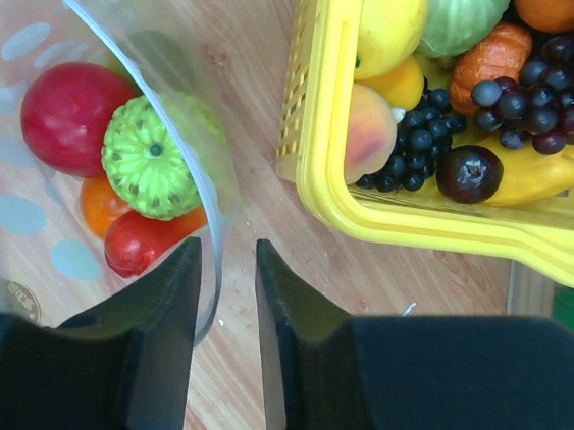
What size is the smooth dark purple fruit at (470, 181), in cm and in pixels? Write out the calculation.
True span ≈ 4.9 cm
Opposite edges: (470, 145), (470, 203)
Apparent span = 203 − 145 = 58 px
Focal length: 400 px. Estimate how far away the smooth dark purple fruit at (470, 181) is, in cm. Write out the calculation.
Distance from the camera = focal length × true span ÷ apparent span = 400 × 4.9 ÷ 58 = 33.8 cm
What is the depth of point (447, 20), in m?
0.290
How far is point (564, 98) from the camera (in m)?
0.286
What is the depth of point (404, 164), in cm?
34.8
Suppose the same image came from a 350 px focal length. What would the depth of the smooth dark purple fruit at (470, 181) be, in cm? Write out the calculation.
Distance from the camera = focal length × true span ÷ apparent span = 350 × 4.9 ÷ 58 = 29.6 cm
